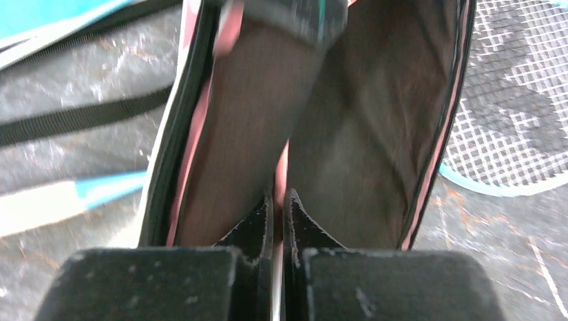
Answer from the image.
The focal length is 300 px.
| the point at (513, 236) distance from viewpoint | 0.25 m |
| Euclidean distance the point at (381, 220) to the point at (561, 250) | 0.17 m |
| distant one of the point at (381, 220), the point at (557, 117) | the point at (557, 117) |
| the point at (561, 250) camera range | 0.26 m |
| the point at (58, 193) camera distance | 0.22 m |
